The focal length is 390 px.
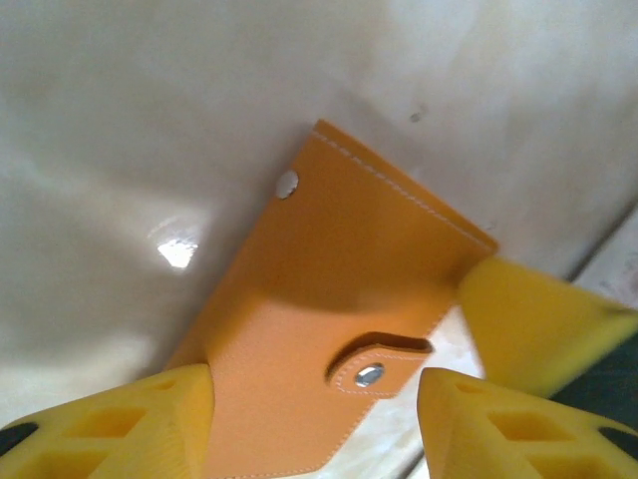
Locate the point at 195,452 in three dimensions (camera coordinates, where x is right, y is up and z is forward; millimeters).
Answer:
(-25, -44, 82)

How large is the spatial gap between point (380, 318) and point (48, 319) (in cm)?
8.2

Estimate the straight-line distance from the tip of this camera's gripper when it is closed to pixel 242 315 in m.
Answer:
0.025

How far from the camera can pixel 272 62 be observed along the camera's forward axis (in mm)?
85

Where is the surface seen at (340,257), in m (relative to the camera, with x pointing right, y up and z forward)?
(0.007, -0.004, 0.094)

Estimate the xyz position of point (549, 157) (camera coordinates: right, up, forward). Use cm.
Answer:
(8.5, 3.1, 14.0)

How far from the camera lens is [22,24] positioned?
0.066 meters

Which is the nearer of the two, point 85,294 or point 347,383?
point 85,294

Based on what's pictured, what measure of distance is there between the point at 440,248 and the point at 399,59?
5.1cm

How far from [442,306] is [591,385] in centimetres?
4.6

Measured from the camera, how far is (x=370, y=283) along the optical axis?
0.101 m

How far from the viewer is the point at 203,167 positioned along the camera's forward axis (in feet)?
0.294

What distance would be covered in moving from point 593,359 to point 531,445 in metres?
0.032

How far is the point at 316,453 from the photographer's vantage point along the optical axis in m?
0.133

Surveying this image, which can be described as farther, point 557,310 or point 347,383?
point 347,383

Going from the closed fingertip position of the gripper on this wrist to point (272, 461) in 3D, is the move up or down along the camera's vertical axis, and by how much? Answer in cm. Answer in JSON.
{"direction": "down", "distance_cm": 3.5}

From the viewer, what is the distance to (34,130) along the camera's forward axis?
7.3 cm

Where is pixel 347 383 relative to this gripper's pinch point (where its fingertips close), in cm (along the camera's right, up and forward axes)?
(0.9, -0.6, 2.0)

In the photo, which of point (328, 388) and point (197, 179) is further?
point (328, 388)

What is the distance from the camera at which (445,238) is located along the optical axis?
107mm

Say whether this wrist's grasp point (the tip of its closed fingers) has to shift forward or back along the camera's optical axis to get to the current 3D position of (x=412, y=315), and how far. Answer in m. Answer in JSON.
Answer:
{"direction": "forward", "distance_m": 0.021}

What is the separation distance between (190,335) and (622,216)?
0.643 feet

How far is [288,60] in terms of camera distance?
0.087 metres

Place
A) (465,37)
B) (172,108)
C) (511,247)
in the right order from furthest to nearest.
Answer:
(511,247) → (465,37) → (172,108)

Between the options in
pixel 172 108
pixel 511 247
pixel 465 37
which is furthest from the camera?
pixel 511 247

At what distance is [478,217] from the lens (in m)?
0.138

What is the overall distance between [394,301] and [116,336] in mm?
74
